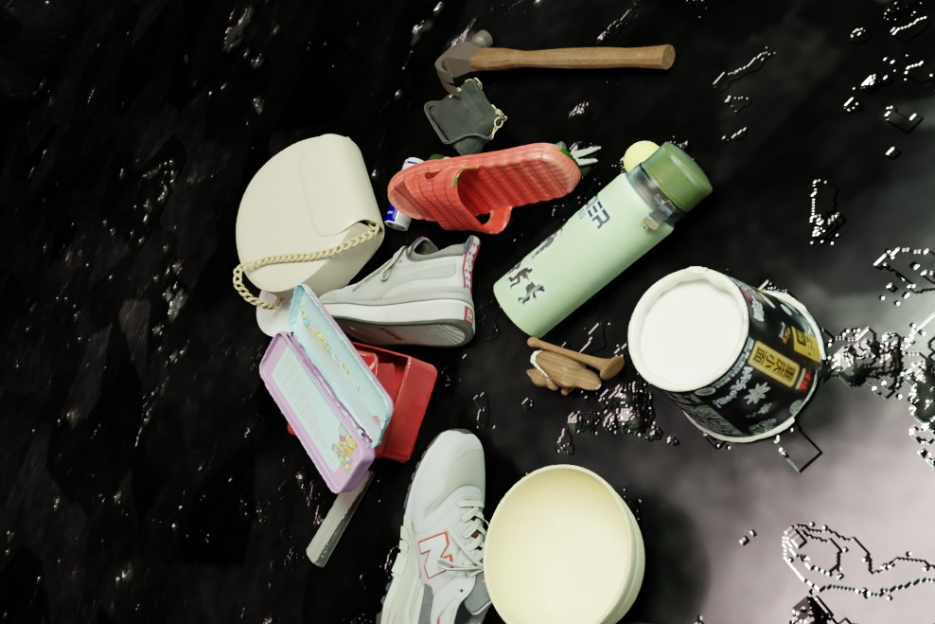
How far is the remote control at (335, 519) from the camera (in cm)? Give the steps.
Opposite edges: (368, 470), (315, 565)
Real span across the view ≈ 13.2 cm
Span in pixels = √((368 - 315)² + (565 - 470)²) = 109 px
Focal length ≈ 870 px
Distance from the camera = focal length · real span / span in pixels = 870 · 13.2 / 109 = 105.4 cm
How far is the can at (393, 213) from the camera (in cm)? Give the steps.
Opposite edges: (419, 158), (395, 229)
Real span across the view ≈ 10.1 cm
Span in pixels = √((419 - 395)² + (229 - 158)²) = 75 px
Distance from the camera = focal length · real span / span in pixels = 870 · 10.1 / 75 = 117.2 cm
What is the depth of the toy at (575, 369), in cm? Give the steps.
Opposite edges: (527, 343), (624, 365)
Real span across the view ≈ 10.0 cm
Span in pixels = √((624 - 527)² + (365 - 343)²) = 99 px
Distance from the camera = focal length · real span / span in pixels = 870 · 10.0 / 99 = 87.9 cm
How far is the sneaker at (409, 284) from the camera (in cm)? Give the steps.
Opposite edges: (319, 297), (472, 297)
Real span across the view ≈ 18.8 cm
Span in pixels = 472 - 319 = 153 px
Distance from the camera = focal length · real span / span in pixels = 870 · 18.8 / 153 = 106.9 cm
